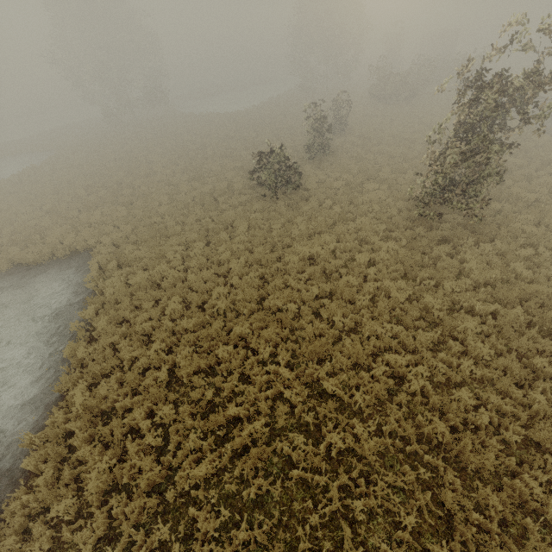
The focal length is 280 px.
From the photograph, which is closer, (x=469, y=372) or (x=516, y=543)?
(x=516, y=543)

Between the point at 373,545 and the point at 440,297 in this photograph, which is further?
the point at 440,297

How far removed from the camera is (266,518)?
5.48m

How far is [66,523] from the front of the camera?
611 cm

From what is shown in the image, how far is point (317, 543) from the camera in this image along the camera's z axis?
5.38 meters

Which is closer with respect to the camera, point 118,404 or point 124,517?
point 124,517

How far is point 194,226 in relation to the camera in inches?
586

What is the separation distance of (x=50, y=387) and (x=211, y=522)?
696cm

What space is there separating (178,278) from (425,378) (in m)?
9.82

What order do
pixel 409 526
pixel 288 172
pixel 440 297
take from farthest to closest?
pixel 288 172 > pixel 440 297 > pixel 409 526

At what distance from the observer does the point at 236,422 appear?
7.32 m

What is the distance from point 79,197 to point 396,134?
84.6 ft

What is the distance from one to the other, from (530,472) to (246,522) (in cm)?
591

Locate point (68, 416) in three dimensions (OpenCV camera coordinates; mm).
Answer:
(-5798, 3918, 7715)

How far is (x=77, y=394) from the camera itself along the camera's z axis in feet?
25.6

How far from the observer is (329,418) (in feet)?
23.3

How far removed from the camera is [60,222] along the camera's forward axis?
18.0 m

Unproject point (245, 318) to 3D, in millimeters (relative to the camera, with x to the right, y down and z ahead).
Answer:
(-1106, 1542, 9969)

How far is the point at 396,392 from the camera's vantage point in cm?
742

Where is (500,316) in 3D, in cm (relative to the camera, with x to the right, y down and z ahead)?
(706, 126, 867)

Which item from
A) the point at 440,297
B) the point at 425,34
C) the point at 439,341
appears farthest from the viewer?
the point at 425,34

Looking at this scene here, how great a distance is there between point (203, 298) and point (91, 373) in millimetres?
4279

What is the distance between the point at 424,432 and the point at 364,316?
3.47m
